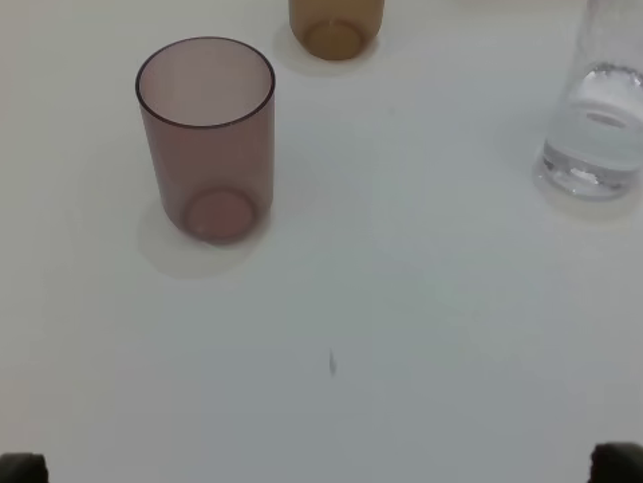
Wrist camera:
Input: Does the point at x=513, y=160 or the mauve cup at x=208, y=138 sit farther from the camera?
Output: Farther: the point at x=513, y=160
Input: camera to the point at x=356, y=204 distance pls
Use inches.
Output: The depth is 18.2 inches.
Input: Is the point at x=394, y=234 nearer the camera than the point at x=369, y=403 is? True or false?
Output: False
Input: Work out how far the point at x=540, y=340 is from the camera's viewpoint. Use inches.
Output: Roughly 15.9 inches from the viewpoint.
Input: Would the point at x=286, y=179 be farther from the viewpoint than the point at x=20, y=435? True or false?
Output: True
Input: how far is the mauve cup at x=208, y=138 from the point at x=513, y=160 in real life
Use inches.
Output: The distance is about 7.9 inches.
